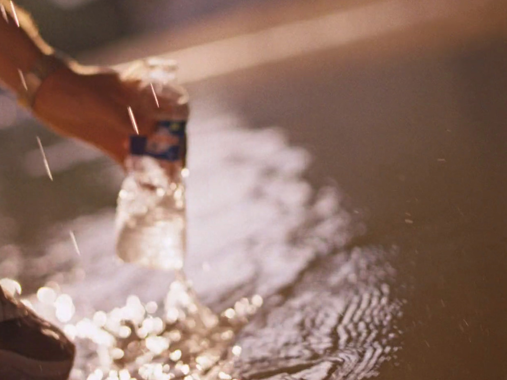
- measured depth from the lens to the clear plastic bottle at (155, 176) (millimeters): 1238
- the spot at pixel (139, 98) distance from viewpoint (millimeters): 1120
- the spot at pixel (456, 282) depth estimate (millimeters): 1081
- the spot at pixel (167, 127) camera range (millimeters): 1153
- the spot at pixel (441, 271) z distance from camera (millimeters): 1114
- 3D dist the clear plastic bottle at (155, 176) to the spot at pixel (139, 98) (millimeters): 139
